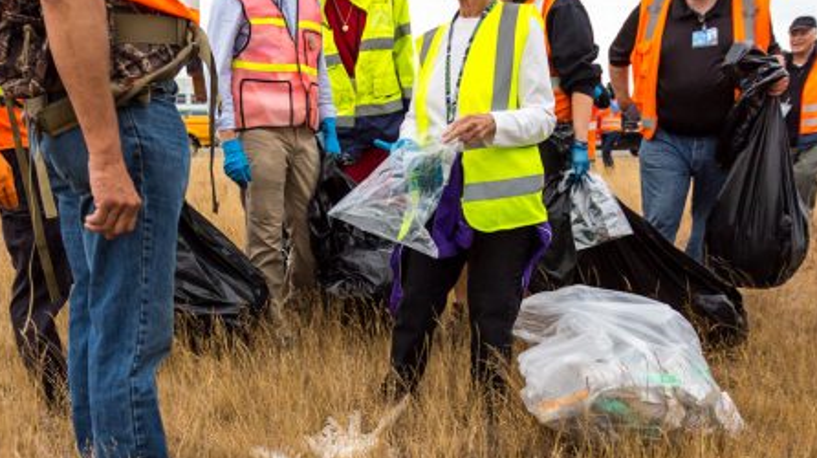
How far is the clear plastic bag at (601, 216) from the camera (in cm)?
341.2
